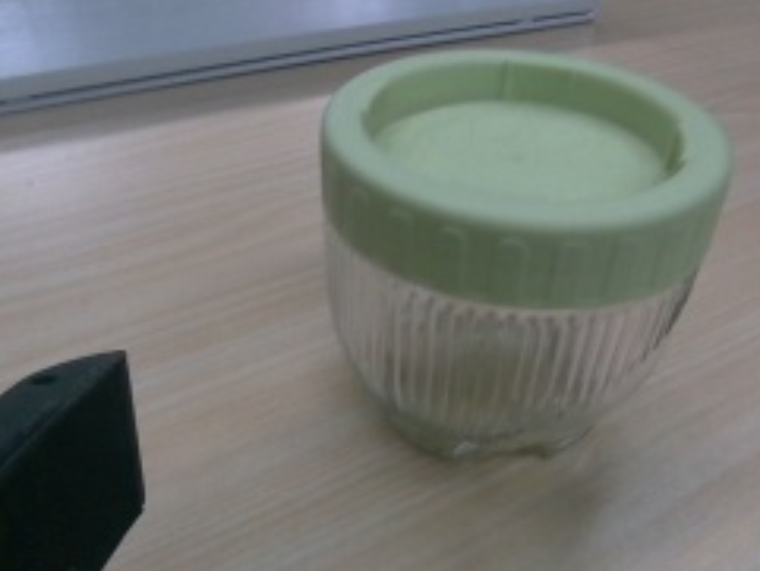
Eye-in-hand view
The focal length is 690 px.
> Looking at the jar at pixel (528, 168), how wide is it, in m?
About 0.069 m.
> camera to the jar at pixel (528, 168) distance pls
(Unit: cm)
Estimated at 13.9 cm.
